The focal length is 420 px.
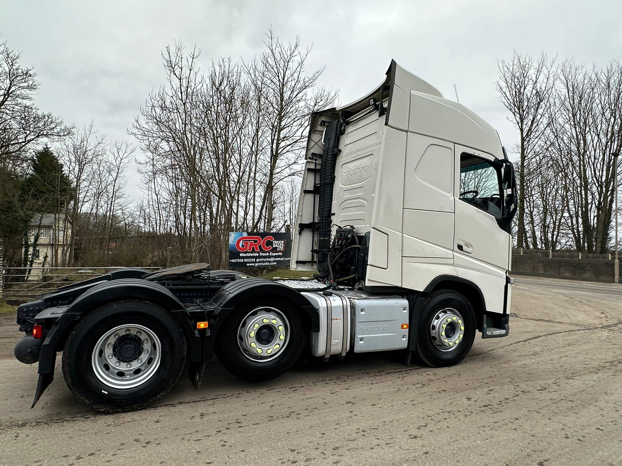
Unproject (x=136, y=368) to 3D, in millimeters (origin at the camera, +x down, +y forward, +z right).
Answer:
(1275, 3945, -1641)

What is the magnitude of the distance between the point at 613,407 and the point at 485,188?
3.08m

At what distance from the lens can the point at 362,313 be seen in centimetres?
507

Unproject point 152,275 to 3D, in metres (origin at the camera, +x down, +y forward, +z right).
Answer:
(0.50, 4.87, -1.84)

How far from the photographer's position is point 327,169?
6840mm

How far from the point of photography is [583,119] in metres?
34.6

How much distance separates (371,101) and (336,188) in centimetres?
143

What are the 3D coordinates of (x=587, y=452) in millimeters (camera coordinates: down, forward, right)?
(1681, 3209, 2120)

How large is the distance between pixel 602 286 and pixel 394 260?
21.8 metres

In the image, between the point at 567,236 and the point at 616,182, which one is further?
the point at 567,236

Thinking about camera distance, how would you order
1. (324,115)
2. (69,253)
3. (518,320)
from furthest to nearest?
1. (69,253)
2. (518,320)
3. (324,115)

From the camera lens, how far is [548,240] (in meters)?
37.9

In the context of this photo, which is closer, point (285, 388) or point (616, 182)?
point (285, 388)

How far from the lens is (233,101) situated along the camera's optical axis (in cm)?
1866

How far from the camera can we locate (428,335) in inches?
217

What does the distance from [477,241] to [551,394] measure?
213 centimetres

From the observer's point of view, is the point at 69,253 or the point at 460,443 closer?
the point at 460,443

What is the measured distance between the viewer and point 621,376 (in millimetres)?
5227

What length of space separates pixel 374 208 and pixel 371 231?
0.99 ft

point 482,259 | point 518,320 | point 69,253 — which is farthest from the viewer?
point 69,253

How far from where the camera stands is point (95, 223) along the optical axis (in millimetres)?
34312

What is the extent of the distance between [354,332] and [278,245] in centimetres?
1003

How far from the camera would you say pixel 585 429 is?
11.8ft
